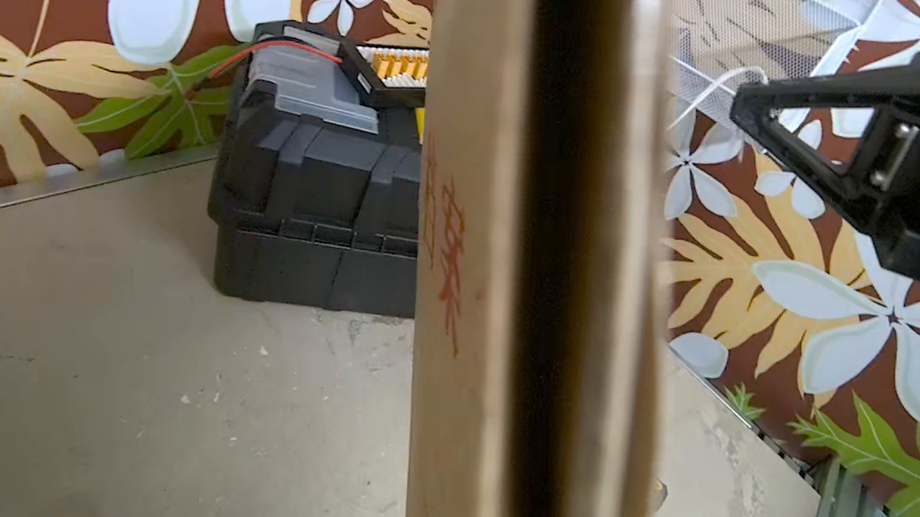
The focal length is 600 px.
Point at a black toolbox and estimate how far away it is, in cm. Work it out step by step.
Location: (317, 170)
Edges: (306, 304), (331, 61)
Size in pixels = sqrt((331 - 306)^2 + (304 - 61)^2) = 244 px
Real size ≈ 20.5 cm
Distance from the camera = focal length * real size / size in pixels = 600 * 20.5 / 244 = 50.4 cm
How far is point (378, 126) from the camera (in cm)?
49.4
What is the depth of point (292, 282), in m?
0.531
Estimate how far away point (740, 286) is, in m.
0.751
